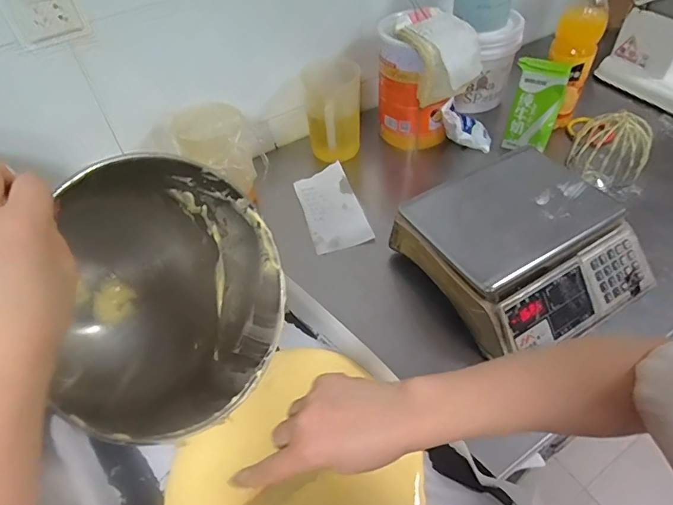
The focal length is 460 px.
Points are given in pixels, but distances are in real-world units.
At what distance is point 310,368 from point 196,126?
477mm

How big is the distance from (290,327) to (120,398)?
0.379m

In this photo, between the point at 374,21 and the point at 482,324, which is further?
the point at 374,21

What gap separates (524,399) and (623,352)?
83mm

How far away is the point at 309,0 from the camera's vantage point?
43.56 inches

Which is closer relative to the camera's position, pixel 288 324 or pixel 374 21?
pixel 288 324

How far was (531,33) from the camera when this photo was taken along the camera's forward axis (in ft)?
5.257

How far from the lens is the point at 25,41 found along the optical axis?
0.748 m

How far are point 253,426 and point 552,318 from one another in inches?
19.66

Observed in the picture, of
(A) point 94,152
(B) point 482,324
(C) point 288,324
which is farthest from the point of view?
(A) point 94,152

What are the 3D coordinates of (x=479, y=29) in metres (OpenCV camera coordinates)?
(0.341, -0.530, 1.091)

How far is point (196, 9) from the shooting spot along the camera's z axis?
1.155 meters

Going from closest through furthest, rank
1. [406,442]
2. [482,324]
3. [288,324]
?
[406,442], [482,324], [288,324]

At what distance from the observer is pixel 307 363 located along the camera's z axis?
2.385ft

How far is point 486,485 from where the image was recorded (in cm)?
59.4

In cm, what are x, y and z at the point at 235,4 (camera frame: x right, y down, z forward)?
(-25.3, -61.8, 114.6)

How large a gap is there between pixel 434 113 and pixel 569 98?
1.094ft

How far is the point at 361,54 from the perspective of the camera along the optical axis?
1085mm

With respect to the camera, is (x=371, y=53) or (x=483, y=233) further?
(x=371, y=53)

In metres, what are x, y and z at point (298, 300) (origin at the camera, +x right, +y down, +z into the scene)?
(-0.067, 0.084, 0.798)

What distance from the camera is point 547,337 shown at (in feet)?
2.317

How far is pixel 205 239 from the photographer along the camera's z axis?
1.687 ft

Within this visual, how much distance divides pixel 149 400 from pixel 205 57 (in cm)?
104.2
